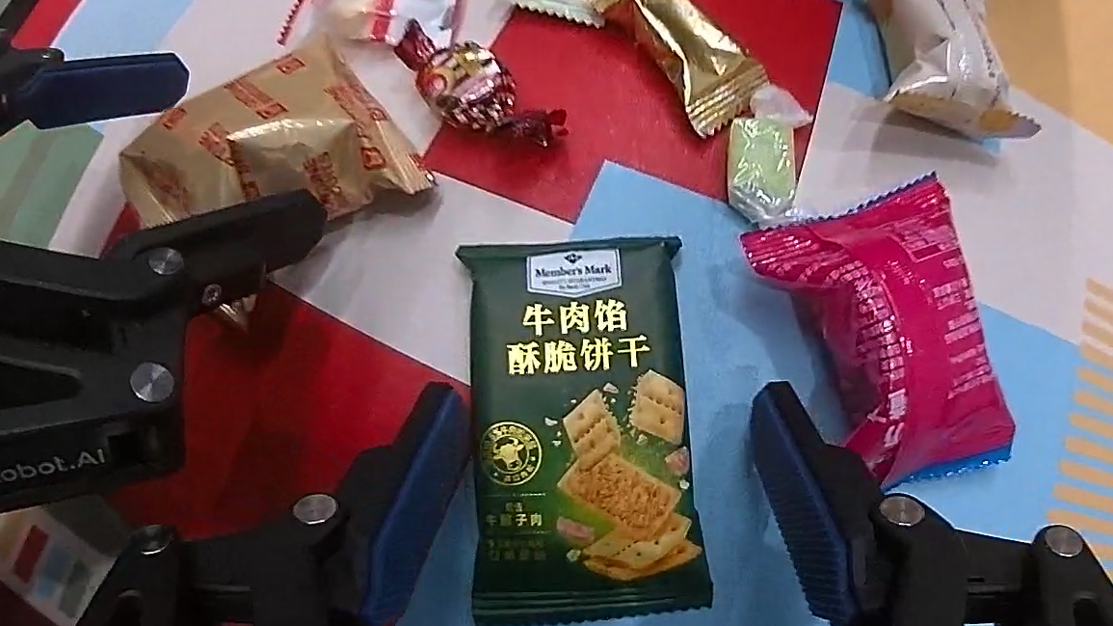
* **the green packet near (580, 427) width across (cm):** 4.5
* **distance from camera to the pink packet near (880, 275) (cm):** 10.9
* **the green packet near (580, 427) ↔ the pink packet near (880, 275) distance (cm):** 6.8
